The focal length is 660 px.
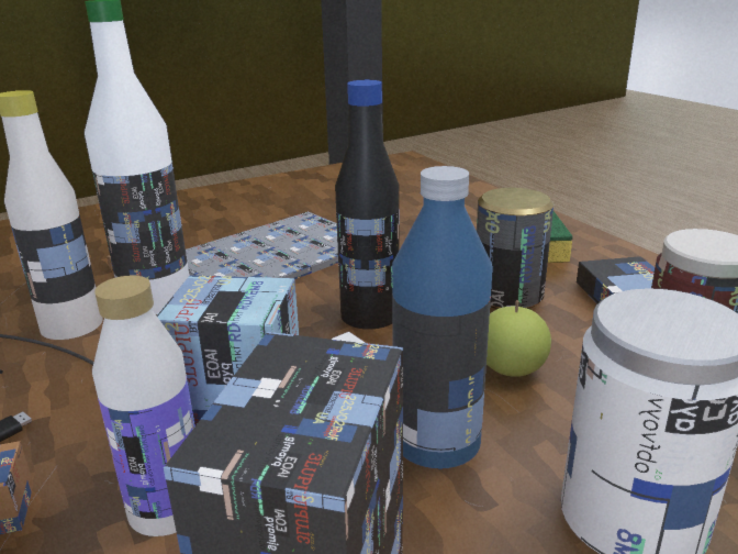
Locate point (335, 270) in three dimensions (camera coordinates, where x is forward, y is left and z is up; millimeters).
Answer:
(773, 39, 7)

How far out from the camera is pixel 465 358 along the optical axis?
0.434 meters

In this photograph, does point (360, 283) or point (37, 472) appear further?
point (360, 283)

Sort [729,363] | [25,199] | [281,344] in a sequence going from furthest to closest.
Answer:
[25,199] > [729,363] > [281,344]

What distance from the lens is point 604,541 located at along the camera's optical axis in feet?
1.276

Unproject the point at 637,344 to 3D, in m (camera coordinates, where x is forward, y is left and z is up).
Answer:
(0.341, -0.138, -0.035)

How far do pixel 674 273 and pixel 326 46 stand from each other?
1596 millimetres

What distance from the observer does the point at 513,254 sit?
0.646 metres

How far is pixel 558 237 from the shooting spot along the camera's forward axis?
0.765 m

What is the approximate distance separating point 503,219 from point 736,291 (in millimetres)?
206

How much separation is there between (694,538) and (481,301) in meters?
0.180

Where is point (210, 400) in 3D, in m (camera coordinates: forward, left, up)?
(0.449, 0.108, -0.084)

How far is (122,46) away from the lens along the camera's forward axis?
598mm

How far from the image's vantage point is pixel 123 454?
39.3cm

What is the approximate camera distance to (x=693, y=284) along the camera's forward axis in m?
0.537

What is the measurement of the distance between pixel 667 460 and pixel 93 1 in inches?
22.38

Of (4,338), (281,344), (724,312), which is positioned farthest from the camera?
(4,338)

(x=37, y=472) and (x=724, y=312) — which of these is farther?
(x=37, y=472)

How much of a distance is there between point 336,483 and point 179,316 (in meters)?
0.238

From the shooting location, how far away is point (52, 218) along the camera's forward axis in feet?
1.953

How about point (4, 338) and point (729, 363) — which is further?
point (4, 338)

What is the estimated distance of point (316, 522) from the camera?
227 millimetres
